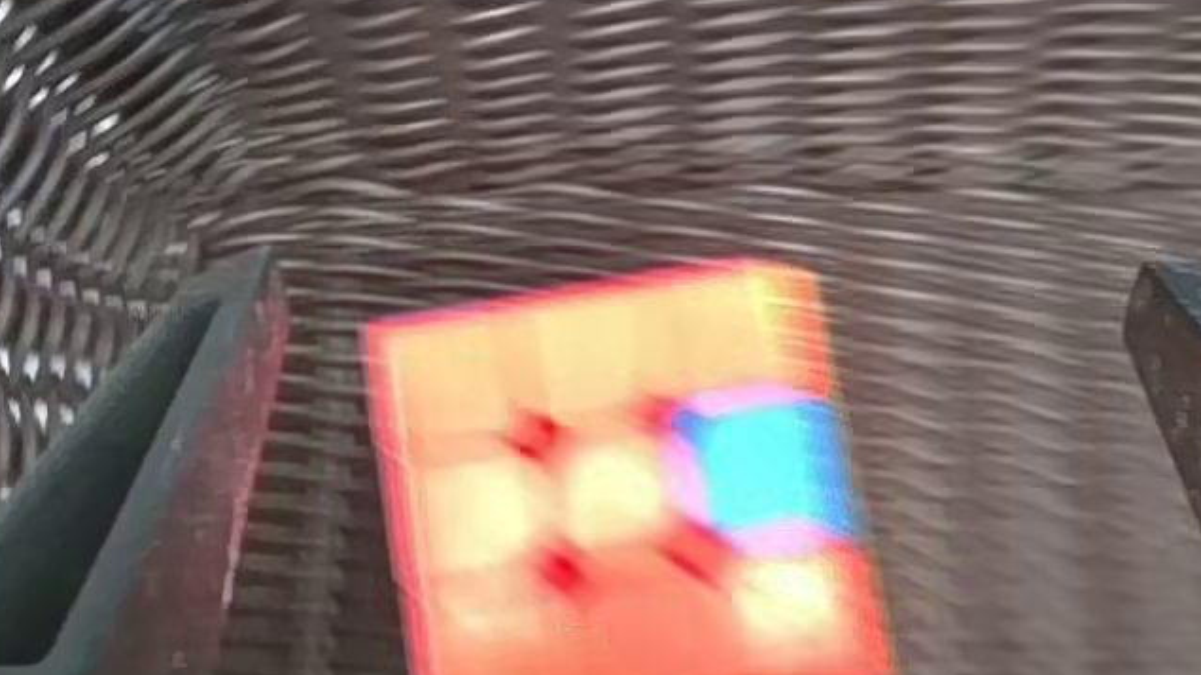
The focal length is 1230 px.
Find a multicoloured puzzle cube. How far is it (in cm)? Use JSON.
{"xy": [640, 583], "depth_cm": 16.1}
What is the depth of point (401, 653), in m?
0.219
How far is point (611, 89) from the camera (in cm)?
21.7
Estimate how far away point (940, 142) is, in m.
0.229
